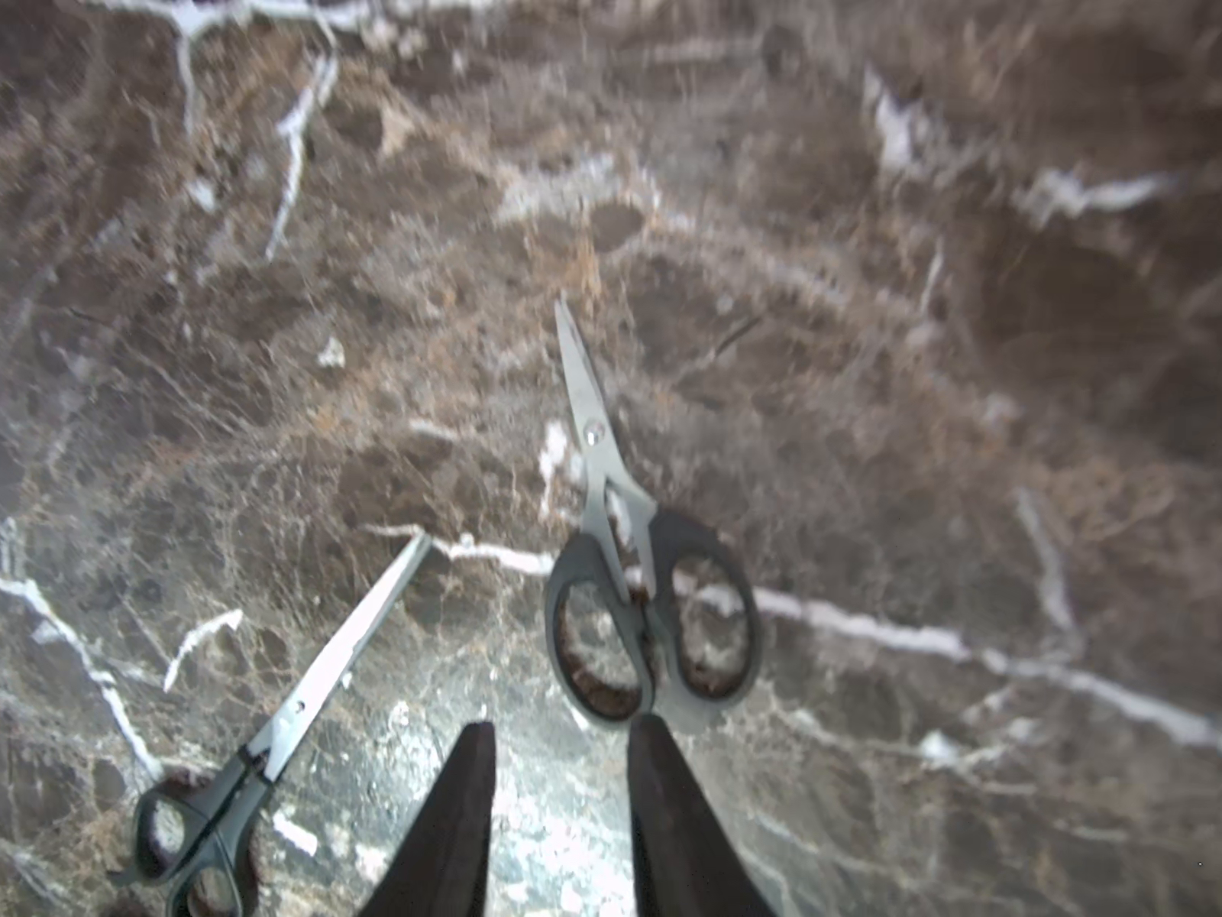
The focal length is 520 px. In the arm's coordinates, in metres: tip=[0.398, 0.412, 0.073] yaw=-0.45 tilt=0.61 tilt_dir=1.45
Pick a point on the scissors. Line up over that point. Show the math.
Scissors: pixel (208, 864)
Going straight down, the gripper lands at: (597, 667)
Gap right in the picture ~ -0.129 m
Gap up in the picture ~ -0.066 m
Picture right, in the arm's axes = (cos(yaw), sin(yaw)) = (cos(-0.45), sin(-0.45)) = (0.900, -0.435)
Picture up, in the arm's axes = (-sin(yaw), cos(yaw)) = (0.435, 0.900)
Move = gap right * picture right + gap up * picture up = -0.129 * (0.900, -0.435) + (-0.066) * (0.435, 0.900) = (-0.145, -0.003) m
Goal = tip + move = (0.398, 0.412) + (-0.145, -0.003) = (0.253, 0.409) m
Length of the move = sqrt((-0.145)**2 + (-0.003)**2) = 0.145 m
Lined up before moving (within 0.02 m)? 0.145 >= 0.02, so no
